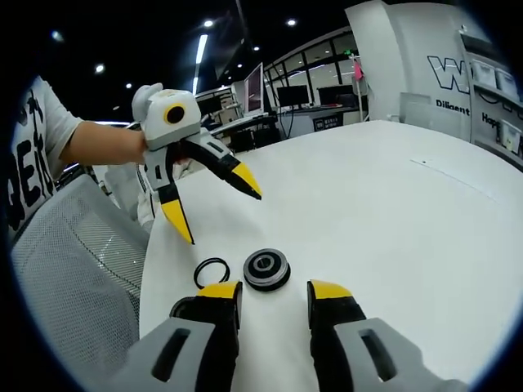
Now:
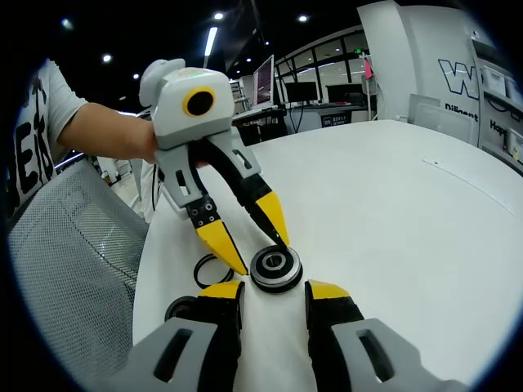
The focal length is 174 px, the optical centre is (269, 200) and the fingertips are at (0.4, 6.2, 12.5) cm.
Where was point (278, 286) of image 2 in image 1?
[268, 285]
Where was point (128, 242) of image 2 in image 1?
[128, 249]
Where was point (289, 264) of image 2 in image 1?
[277, 265]
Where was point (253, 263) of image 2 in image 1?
[246, 265]
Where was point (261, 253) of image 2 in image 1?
[253, 256]
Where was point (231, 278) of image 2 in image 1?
[228, 279]
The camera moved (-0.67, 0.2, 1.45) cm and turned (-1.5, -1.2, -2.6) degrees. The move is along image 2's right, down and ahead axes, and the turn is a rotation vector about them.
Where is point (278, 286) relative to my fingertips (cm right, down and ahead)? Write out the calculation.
In image 1: (268, 285)
Lens distortion: small
Corrected for the turn = (268, 285) rotated by (1.5, 1.2, 2.6) degrees = (268, 279)
Shift in x = 268 − 278 = -10 px
Pixels from centre = 268 − 269 = -1 px
Depth = (focal length × move right − pixels from centre × move ahead) ÷ shift = (174 × (-0.67) − (-1) × 1.45) ÷ (-10) = (-116.58 − (-1.45)) ÷ (-10) = -115.13 ÷ (-10) = 11.5 cm
Right of the camera ≈ 0.7 cm
Down from the camera ≈ 6.2 cm
From the fingertips = (right, down, depth) − fingertips = (0.7, 6.2, 11.5) − (0.4, 6.2, 12.5) = (0.3, 0.0, -1.0) cm
Between the fingers? yes
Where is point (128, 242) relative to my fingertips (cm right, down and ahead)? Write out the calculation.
In image 1: (128, 249)
Lens distortion: too large to triangulate
Depth ≈ 20.2 cm
Right of the camera ≈ -22.3 cm
Down from the camera ≈ 6.6 cm
From the fingertips = (right, down, depth) − fingertips = (-22.3, 6.6, 20.2) − (0.4, 6.2, 12.5) = (-22.7, 0.4, 7.7) cm
Between the fingers? no
